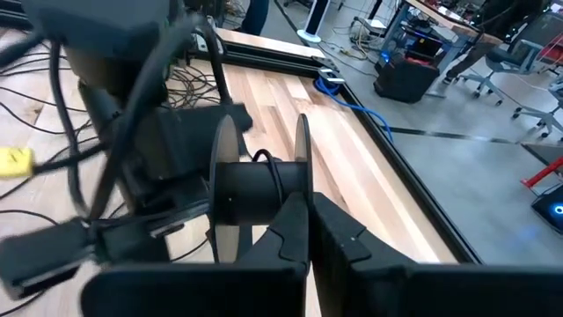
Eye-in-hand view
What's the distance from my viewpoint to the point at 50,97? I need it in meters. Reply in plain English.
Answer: Looking through the camera, the point at 50,97 is about 0.384 m away.
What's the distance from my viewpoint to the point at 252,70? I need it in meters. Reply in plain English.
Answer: Looking through the camera, the point at 252,70 is about 0.624 m away.
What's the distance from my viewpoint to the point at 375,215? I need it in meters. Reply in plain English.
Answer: Looking through the camera, the point at 375,215 is about 0.421 m away.
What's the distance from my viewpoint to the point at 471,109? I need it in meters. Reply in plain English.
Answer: Looking through the camera, the point at 471,109 is about 3.369 m away.
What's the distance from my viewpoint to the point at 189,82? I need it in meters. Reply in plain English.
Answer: Looking through the camera, the point at 189,82 is about 0.511 m away.
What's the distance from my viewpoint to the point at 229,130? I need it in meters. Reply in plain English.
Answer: Looking through the camera, the point at 229,130 is about 0.129 m away.
